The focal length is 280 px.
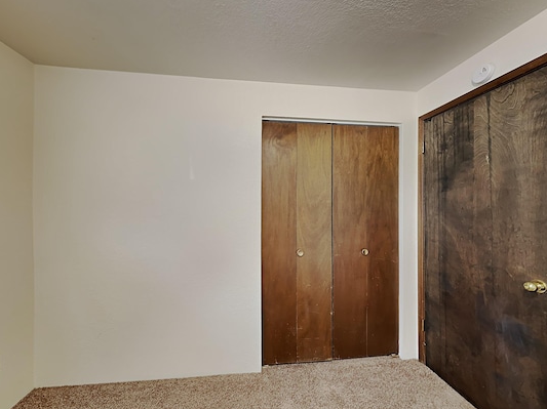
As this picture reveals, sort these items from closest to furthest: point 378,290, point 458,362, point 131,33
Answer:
point 131,33 < point 458,362 < point 378,290

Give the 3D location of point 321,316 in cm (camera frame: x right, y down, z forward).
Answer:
(39, 92, 232)

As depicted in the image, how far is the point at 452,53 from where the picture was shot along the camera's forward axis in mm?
1846

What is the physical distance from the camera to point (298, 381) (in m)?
2.06

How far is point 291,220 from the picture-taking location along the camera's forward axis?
89.8 inches

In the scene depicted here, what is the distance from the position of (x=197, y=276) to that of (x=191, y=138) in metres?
1.03

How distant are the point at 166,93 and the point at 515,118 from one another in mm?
2184

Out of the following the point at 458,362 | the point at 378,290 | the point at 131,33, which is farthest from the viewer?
the point at 378,290

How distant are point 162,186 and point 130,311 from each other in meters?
0.94

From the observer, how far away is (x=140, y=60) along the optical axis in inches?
72.7

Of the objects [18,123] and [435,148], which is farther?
[435,148]

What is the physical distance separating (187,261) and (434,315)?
1.93 m

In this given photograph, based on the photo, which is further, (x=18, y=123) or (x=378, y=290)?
(x=378, y=290)

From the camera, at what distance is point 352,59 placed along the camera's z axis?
189cm

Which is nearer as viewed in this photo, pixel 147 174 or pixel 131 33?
pixel 131 33

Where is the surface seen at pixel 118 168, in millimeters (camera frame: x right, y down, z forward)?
(-1122, -258, 1990)

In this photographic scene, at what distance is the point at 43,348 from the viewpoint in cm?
188

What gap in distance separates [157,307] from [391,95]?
8.18ft

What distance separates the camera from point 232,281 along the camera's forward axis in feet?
7.03

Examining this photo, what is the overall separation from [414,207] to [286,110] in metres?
1.33

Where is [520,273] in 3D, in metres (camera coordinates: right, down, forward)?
(1.33, 0.37, 1.58)

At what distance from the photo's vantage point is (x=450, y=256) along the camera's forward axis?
2.06m

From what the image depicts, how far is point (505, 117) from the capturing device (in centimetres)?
166
